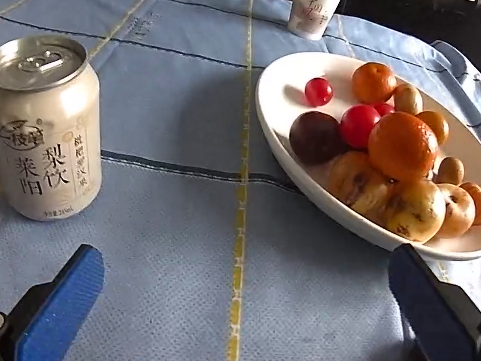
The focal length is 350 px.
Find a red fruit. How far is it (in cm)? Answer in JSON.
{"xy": [359, 118], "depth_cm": 23.1}
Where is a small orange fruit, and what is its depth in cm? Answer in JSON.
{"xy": [371, 80], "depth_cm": 33.8}
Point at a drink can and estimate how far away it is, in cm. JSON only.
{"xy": [39, 90], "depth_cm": 12.9}
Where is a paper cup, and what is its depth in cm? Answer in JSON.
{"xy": [314, 3], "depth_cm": 44.4}
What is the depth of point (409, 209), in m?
0.20
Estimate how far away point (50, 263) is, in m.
0.16
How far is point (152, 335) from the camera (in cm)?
15.1
